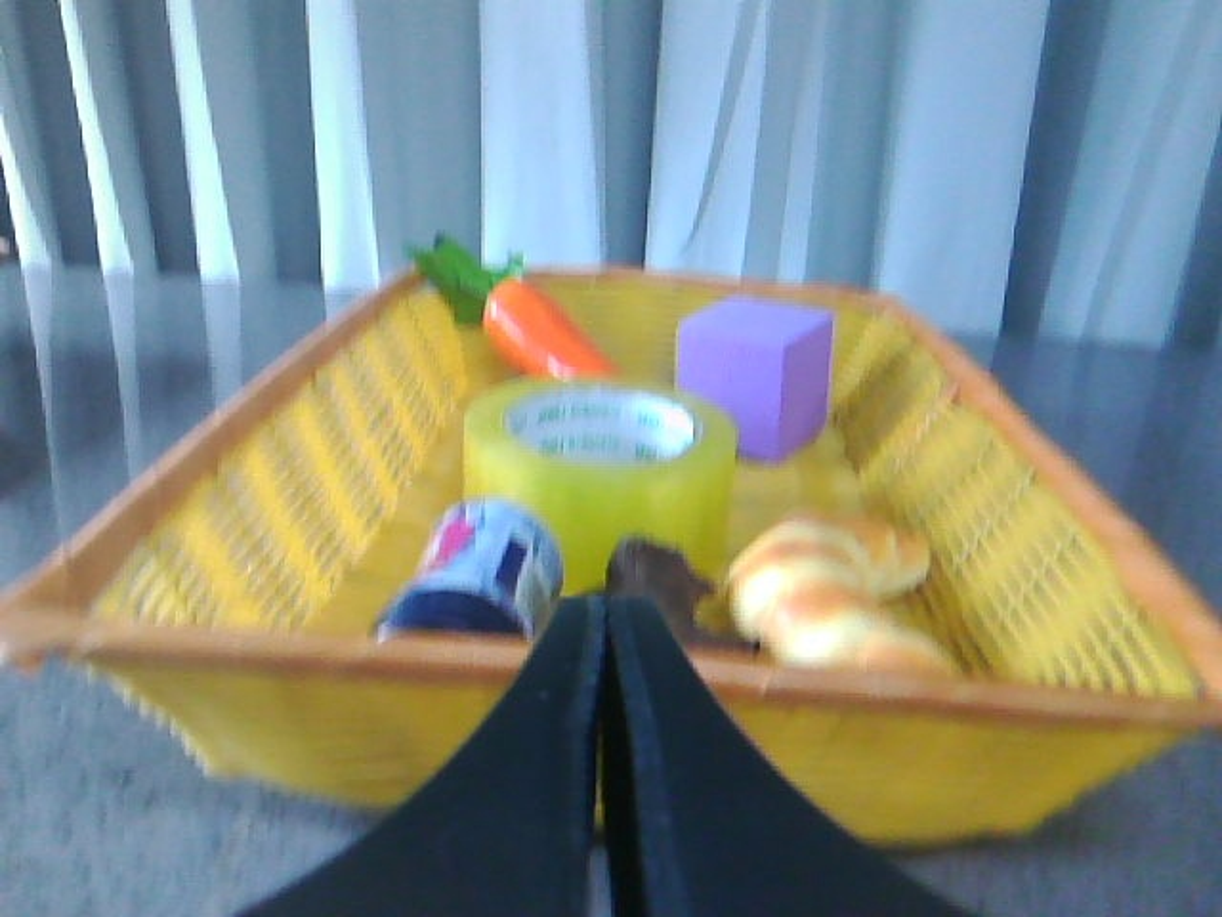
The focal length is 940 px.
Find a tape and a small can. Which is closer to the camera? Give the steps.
Tape: pixel (600, 469), depth: about 35.0 cm
Small can: pixel (489, 574), depth: about 27.1 cm
Comparison: 27.1 < 35.0
Closer: small can
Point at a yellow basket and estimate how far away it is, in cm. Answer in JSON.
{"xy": [226, 591], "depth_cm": 28.6}
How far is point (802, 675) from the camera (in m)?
0.206
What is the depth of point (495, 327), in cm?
52.0
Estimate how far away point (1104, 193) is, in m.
0.680
